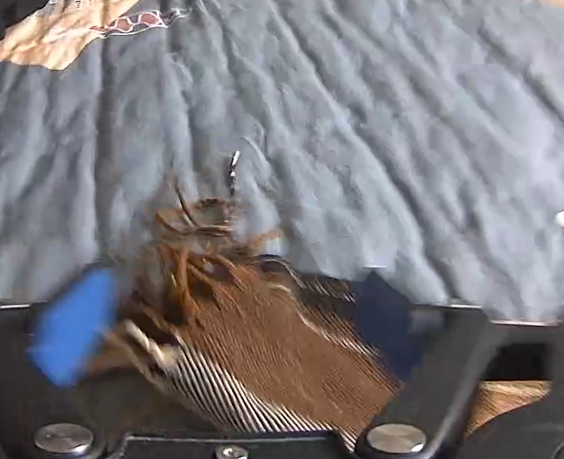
- Which sits further from the lens, pixel x=378, y=229 or pixel x=301, y=36? Answer in JSON.
- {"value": "pixel x=301, y=36"}
- Of the two, pixel x=227, y=79 and pixel x=32, y=22, which one is farther back? Answer in JSON.
- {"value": "pixel x=32, y=22"}
- How much greater is the camera distance to pixel x=22, y=33 than to pixel x=94, y=165? Use mm. Answer in JSON.
- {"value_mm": 129}
